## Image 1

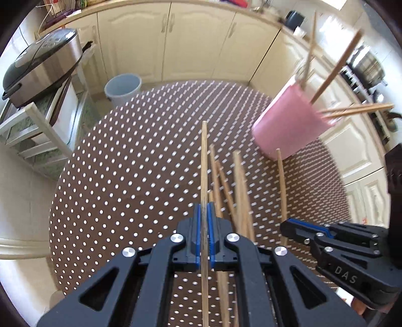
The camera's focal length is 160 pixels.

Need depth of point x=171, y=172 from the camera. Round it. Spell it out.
eighteen centimetres
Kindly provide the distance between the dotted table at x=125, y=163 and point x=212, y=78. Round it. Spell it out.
one hundred thirty centimetres
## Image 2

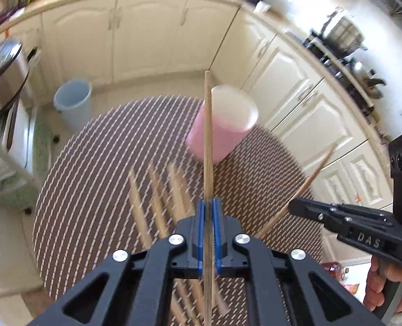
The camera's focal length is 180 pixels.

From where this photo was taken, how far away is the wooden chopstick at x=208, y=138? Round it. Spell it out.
fourteen centimetres
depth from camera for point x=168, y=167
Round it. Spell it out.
twenty-nine centimetres
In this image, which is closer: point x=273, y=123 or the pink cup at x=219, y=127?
the pink cup at x=219, y=127
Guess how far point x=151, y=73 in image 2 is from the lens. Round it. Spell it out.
one hundred twenty-one centimetres
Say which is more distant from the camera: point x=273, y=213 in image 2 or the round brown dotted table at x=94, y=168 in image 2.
point x=273, y=213 in image 2
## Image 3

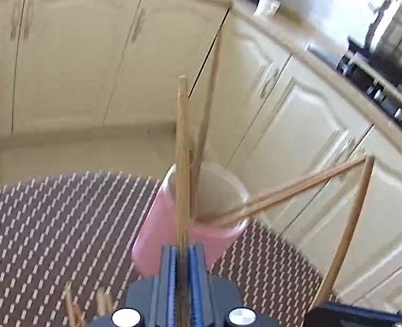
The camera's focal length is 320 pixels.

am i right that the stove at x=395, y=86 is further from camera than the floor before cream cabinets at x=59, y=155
nope
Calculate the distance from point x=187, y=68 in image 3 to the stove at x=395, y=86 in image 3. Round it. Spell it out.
ninety-one centimetres
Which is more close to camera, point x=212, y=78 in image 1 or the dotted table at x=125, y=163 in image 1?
the dotted table at x=125, y=163 in image 1
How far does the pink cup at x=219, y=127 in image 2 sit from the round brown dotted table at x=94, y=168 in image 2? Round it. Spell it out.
twenty centimetres
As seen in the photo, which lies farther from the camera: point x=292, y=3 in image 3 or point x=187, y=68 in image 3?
point x=292, y=3 in image 3
